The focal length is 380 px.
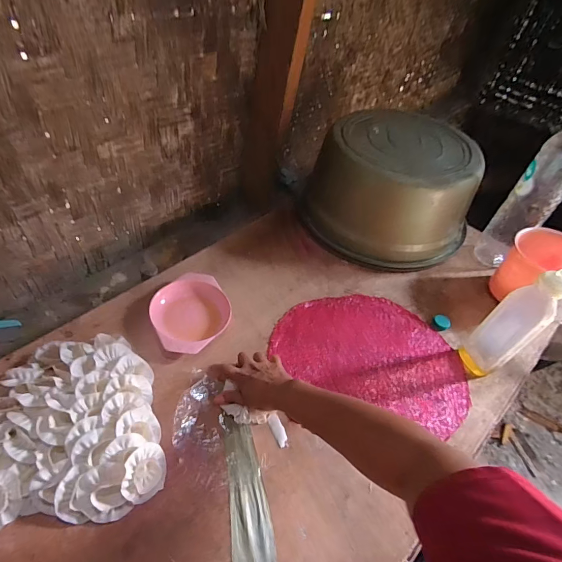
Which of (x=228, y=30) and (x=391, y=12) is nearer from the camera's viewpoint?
(x=228, y=30)

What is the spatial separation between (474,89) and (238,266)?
1622mm

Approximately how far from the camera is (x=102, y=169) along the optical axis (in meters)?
0.76

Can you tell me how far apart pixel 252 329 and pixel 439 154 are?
1.800ft

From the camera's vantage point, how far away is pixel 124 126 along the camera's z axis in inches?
29.40

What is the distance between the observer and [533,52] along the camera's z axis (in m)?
1.75

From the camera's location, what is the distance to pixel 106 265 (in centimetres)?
88.2

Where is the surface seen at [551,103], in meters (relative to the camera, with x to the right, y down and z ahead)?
(1.085, -0.697, 1.764)

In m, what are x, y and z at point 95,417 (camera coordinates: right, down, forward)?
(-0.270, 0.200, 0.501)

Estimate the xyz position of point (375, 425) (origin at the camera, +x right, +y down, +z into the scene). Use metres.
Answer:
(0.101, 0.158, 0.398)

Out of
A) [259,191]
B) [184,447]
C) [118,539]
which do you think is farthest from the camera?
[259,191]

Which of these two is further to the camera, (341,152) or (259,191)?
(259,191)

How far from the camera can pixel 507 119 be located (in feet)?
6.16

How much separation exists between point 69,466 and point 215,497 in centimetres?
20.4

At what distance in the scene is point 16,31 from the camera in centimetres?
54.6

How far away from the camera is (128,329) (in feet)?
2.18

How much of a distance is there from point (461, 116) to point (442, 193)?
4.389ft

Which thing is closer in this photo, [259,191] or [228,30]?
[228,30]

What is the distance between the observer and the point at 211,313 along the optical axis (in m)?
0.71

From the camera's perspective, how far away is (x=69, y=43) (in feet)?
1.99

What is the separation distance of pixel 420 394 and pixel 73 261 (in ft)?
2.48

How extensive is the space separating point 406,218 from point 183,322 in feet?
1.76

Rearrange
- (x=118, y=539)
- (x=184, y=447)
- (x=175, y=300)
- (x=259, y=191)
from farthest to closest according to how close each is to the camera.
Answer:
(x=259, y=191) > (x=175, y=300) > (x=184, y=447) > (x=118, y=539)
